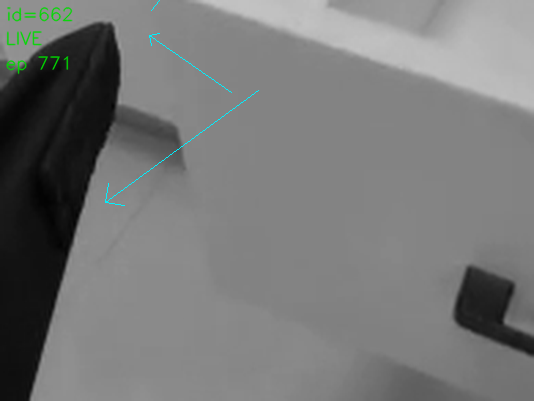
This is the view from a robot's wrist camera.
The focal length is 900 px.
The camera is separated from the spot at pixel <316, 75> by 321 mm.
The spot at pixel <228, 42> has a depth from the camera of 330 mm.
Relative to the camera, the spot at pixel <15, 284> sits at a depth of 100 mm.
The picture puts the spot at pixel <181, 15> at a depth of 330 mm.
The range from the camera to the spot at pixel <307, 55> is 315 mm.
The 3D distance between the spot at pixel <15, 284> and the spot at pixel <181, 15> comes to 242 mm.
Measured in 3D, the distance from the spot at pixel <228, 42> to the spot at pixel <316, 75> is 35 mm.
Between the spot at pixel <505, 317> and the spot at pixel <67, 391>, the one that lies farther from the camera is the spot at pixel <67, 391>.
